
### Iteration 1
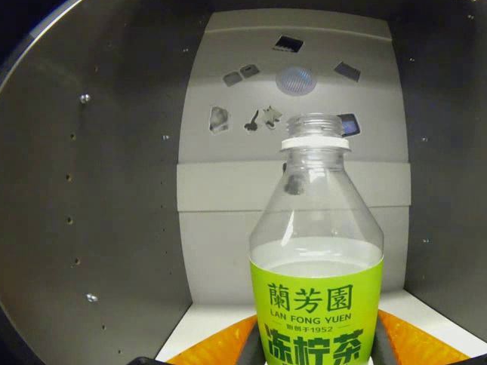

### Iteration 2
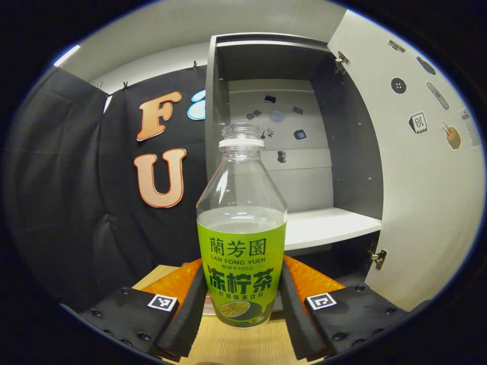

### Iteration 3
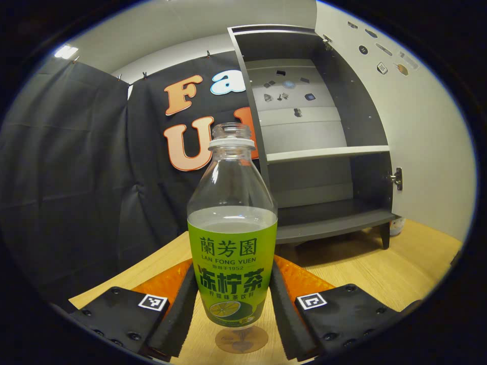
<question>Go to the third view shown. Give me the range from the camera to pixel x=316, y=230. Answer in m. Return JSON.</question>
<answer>{"estimate_m": 0.334}</answer>
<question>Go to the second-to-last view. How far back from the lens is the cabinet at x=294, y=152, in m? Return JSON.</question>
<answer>{"estimate_m": 0.528}</answer>
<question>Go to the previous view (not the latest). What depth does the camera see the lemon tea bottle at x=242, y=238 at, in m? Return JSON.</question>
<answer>{"estimate_m": 0.085}</answer>
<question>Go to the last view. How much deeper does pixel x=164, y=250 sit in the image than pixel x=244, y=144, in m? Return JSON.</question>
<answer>{"estimate_m": 0.469}</answer>
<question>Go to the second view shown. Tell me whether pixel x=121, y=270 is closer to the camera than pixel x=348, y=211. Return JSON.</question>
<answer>{"estimate": false}</answer>
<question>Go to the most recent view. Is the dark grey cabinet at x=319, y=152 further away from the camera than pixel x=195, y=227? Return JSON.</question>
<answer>{"estimate": true}</answer>
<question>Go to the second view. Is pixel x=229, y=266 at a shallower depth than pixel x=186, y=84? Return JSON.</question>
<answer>{"estimate": true}</answer>
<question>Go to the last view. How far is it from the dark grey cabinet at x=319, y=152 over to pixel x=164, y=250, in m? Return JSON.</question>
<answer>{"estimate_m": 0.693}</answer>
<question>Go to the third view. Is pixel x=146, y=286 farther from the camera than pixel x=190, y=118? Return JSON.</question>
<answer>{"estimate": false}</answer>
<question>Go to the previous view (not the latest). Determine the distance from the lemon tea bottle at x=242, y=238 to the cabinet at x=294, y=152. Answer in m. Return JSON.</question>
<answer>{"estimate_m": 0.500}</answer>
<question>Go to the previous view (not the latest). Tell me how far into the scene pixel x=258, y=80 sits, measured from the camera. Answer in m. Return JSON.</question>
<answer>{"estimate_m": 0.557}</answer>
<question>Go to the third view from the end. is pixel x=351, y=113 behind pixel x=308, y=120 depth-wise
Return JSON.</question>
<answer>{"estimate": true}</answer>
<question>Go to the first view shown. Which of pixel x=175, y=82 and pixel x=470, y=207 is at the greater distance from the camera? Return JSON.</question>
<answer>{"estimate": "pixel x=175, y=82"}</answer>
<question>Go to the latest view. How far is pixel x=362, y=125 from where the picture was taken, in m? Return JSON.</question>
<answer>{"estimate_m": 0.409}</answer>
